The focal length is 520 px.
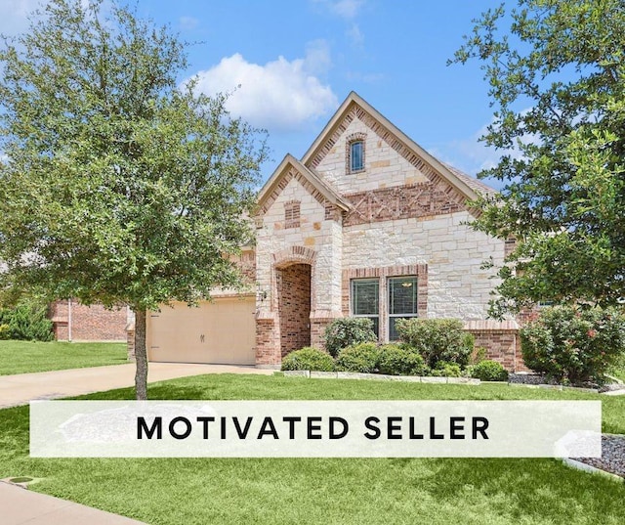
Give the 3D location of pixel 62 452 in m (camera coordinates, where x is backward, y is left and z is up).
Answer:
(-6.68, 3.23, -2.45)

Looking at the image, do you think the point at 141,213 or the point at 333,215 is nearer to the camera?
the point at 141,213

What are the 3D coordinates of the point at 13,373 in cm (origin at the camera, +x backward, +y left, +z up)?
(-1492, 866, -322)

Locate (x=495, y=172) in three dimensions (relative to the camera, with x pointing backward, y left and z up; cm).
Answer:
(-623, -221, 109)

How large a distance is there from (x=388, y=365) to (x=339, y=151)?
7.77 metres

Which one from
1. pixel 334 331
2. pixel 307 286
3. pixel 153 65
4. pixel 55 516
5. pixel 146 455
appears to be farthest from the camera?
pixel 307 286

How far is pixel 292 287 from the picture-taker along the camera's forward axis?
17703mm

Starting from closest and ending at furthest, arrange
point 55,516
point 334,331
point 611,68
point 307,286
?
1. point 55,516
2. point 611,68
3. point 334,331
4. point 307,286

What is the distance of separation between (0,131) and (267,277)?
34.2 ft

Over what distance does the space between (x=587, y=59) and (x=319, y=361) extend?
33.2 feet

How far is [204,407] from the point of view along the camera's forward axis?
29.2ft

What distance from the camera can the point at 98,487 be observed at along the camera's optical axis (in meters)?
5.32

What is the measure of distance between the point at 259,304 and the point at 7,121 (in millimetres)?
10579

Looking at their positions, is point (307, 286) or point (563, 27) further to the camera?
point (307, 286)

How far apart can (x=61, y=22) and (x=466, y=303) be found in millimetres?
11794

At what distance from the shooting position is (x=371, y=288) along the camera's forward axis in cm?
1630

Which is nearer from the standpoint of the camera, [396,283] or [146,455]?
[146,455]

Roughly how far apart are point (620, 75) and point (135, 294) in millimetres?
6296

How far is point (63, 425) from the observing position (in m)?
8.05

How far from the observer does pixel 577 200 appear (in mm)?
4379

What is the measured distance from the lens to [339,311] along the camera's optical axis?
16359 millimetres

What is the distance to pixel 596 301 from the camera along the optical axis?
18.0 feet

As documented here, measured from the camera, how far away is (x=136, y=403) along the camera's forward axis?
8.34 metres
